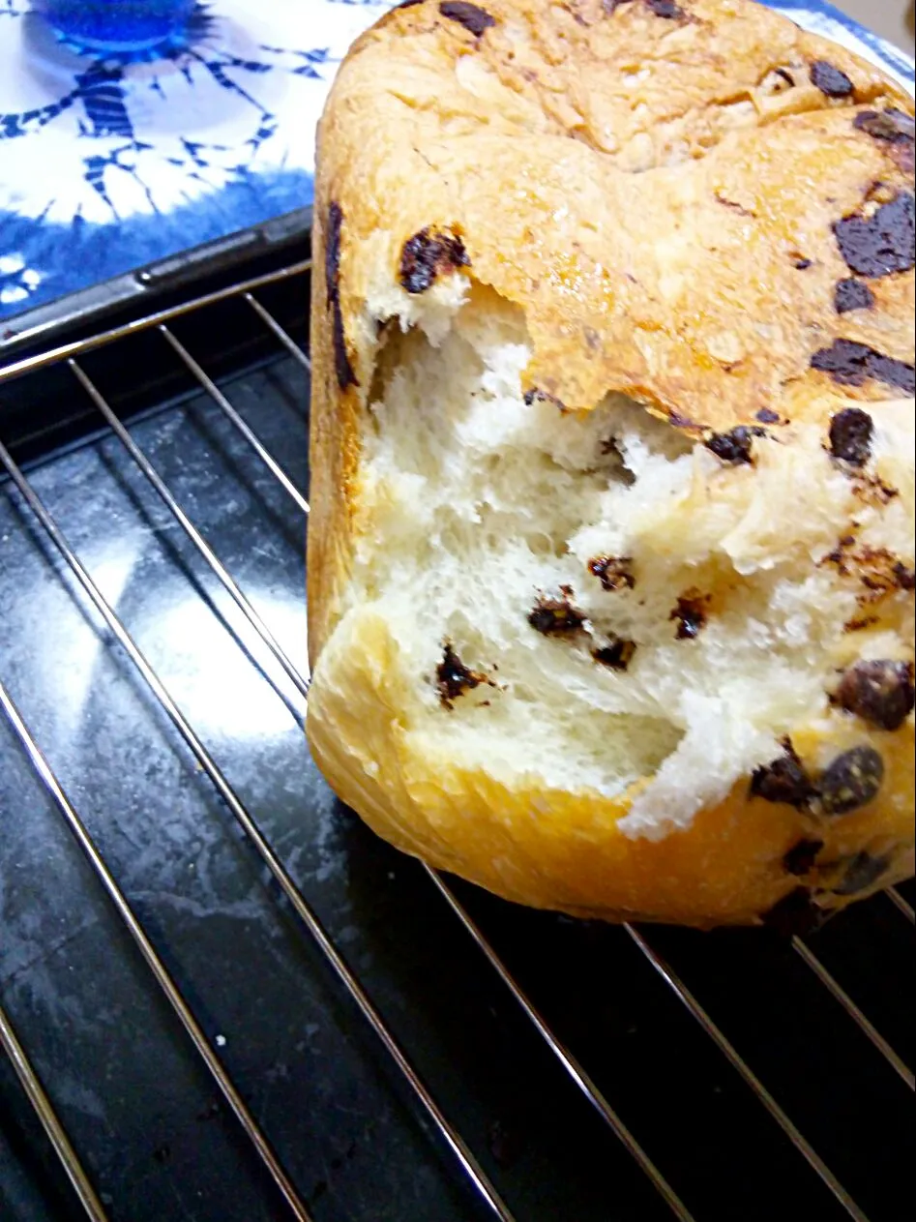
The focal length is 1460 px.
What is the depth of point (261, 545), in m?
0.306
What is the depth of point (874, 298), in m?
0.216
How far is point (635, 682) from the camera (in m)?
0.209
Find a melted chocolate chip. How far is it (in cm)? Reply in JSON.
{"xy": [335, 296], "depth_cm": 23.0}
